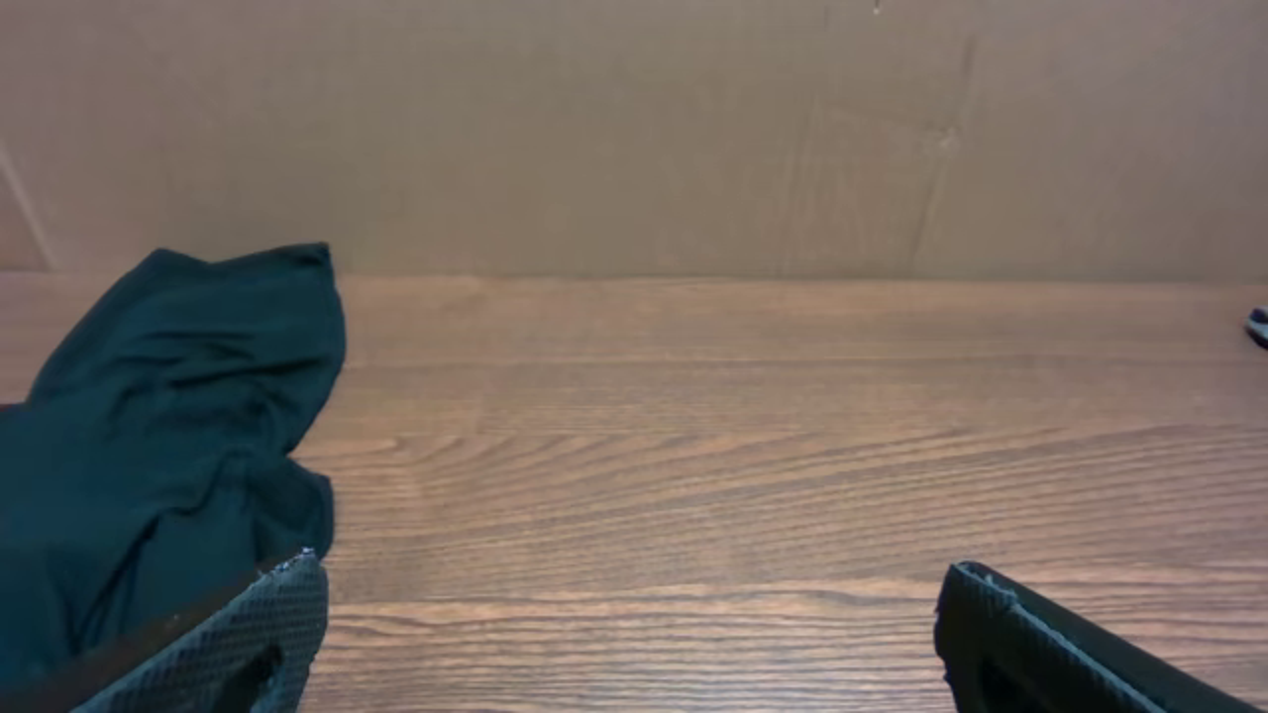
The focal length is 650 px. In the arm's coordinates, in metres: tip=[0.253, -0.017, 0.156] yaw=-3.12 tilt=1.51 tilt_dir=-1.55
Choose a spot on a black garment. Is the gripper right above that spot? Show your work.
Black garment: at (155, 492)
Spot straight below the gripper: below the picture
Error right in the picture ≈ -0.218 m
Error up in the picture ≈ 0.160 m
Picture right, in the arm's axes = (cos(yaw), sin(yaw)) = (cos(-3.12), sin(-3.12)) = (-1.000, -0.022)
Picture up, in the arm's axes = (-sin(yaw), cos(yaw)) = (0.022, -1.000)
Move = error right * picture right + error up * picture up = -0.218 * (-1.000, -0.022) + 0.160 * (0.022, -1.000) = (0.222, -0.155) m
Goal = tip + move = (0.253, -0.017) + (0.222, -0.155) = (0.475, -0.172) m
Distance to move = sqrt(0.222^2 + (-0.155)^2) = 0.271 m
Lined up (within 0.02 m)? 0.271 >= 0.02, so no
